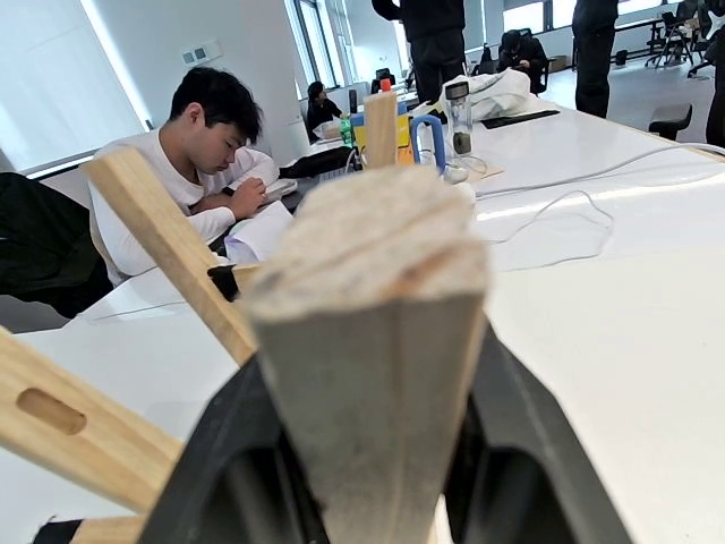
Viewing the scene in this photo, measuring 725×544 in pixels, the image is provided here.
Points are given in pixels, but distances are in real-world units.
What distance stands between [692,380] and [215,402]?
1.105 feet

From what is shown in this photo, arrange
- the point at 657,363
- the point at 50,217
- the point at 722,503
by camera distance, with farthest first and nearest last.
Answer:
the point at 50,217 → the point at 657,363 → the point at 722,503

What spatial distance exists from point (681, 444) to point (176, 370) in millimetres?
491

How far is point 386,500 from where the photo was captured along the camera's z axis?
6.4 cm

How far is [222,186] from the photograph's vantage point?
1172 mm

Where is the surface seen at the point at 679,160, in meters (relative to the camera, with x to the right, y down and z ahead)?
(0.551, -0.227, 0.606)

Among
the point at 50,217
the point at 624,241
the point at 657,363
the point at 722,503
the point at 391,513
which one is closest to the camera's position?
the point at 391,513

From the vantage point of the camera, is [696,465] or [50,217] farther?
[50,217]

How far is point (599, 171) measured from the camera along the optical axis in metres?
0.643

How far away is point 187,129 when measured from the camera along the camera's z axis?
949mm

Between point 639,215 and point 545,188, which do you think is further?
point 545,188

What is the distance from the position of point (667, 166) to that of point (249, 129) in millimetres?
994

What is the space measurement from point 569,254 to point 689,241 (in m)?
0.127

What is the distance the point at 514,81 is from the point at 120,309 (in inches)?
54.96

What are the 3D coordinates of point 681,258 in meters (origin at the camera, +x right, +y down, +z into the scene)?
(0.344, -0.032, 0.377)

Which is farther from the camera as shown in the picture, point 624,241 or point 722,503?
point 624,241

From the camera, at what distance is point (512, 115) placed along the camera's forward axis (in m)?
1.283

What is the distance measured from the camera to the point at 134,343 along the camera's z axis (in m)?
0.515

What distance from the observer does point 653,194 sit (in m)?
0.524

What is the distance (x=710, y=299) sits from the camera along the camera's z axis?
0.317 metres

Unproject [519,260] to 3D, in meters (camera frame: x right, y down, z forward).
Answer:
(0.201, -0.037, 0.459)

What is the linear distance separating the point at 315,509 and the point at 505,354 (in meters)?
0.047

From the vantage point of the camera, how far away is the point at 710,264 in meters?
0.358
